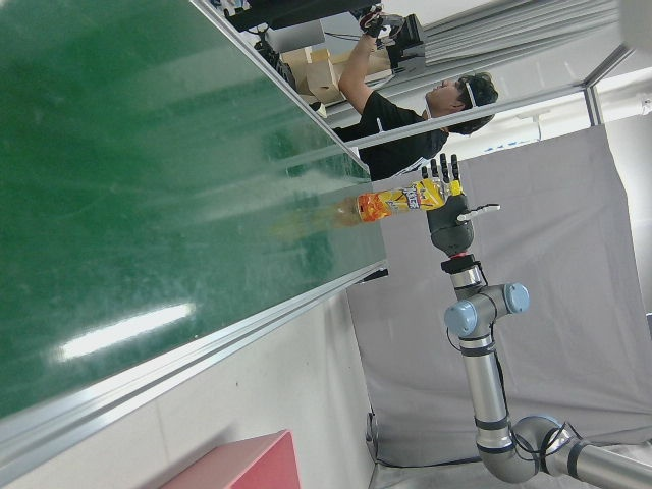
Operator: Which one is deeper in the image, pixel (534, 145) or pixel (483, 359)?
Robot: Pixel (534, 145).
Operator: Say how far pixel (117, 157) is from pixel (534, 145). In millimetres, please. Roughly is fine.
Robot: 1510 mm.
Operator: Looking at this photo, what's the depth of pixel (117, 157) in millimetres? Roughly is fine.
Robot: 235 mm.
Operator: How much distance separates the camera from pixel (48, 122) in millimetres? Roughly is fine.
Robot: 194 mm.
